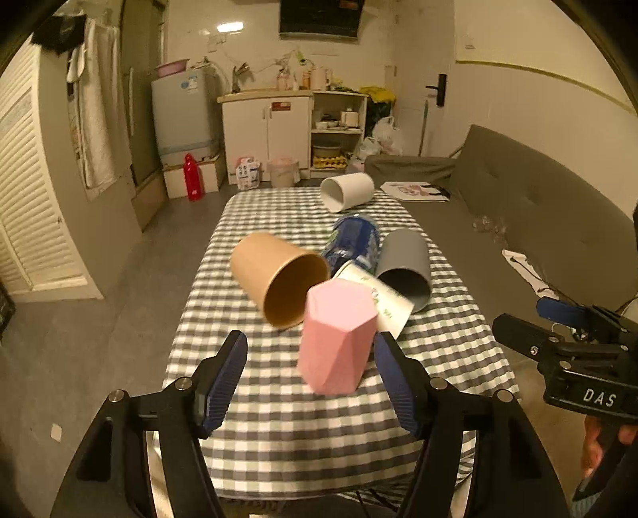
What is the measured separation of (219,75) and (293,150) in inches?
42.50

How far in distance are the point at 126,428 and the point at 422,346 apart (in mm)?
273

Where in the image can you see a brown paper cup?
[279, 279]

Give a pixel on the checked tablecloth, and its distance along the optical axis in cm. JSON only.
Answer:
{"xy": [279, 411], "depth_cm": 19.3}

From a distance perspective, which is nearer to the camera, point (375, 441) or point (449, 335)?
point (375, 441)

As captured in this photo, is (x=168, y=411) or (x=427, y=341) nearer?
(x=168, y=411)

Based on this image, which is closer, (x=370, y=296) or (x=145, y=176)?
(x=370, y=296)

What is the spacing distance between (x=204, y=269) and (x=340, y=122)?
213.2 cm

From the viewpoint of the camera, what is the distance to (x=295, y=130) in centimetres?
176.4

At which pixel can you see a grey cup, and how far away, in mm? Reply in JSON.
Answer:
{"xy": [407, 267], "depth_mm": 247}

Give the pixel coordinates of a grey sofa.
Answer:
(518, 223)

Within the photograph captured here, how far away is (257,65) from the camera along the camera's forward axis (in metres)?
1.609

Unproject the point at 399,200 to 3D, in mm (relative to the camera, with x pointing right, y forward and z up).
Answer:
(411, 1034, 330)

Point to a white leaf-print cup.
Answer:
(379,299)

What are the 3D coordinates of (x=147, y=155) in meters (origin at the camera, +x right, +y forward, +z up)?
(-1.256, 1.437, 0.906)

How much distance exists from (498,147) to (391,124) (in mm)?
1296

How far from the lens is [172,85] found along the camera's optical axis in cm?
122.1

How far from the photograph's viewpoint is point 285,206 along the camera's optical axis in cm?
50.4

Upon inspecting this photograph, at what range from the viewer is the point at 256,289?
23.3 cm

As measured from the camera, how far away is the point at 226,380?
0.080m

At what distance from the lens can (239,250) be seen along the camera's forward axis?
27.0 centimetres

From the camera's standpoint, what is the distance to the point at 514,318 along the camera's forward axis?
109 mm

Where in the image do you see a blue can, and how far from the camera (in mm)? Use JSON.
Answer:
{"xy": [353, 239], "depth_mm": 291}
